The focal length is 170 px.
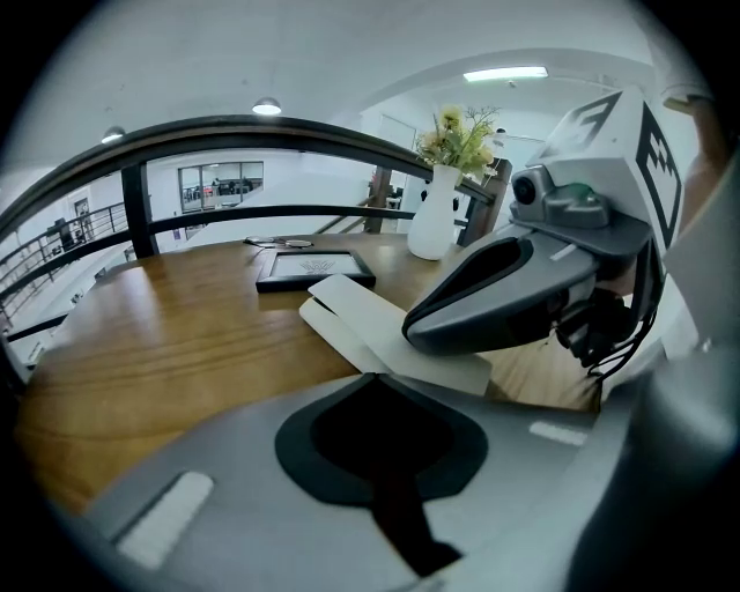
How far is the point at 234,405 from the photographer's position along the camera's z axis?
0.080 m

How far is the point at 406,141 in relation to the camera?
9.136 ft

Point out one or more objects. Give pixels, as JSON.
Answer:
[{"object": "glasses case", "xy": [360, 312]}]

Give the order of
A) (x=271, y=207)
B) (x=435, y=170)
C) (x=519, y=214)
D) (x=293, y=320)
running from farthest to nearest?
1. (x=271, y=207)
2. (x=435, y=170)
3. (x=293, y=320)
4. (x=519, y=214)

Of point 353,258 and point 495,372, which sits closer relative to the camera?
point 495,372

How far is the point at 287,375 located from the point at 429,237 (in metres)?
0.344

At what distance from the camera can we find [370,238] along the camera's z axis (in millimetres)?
443

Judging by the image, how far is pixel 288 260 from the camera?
0.239 meters

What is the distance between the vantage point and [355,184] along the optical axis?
1.918 meters

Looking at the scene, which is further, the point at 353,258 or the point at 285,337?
the point at 353,258

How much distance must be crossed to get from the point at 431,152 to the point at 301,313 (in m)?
0.376

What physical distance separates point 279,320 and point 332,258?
5.74 inches

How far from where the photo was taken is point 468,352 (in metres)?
0.081

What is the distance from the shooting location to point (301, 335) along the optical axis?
0.142 meters

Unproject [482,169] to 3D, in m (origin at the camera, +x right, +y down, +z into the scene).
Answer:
(0.229, -0.253, 0.282)

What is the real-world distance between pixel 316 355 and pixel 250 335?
0.204ft

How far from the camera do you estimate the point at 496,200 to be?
0.912 metres

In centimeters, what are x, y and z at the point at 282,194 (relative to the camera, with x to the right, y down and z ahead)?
(-93.9, -101.0, 156.9)
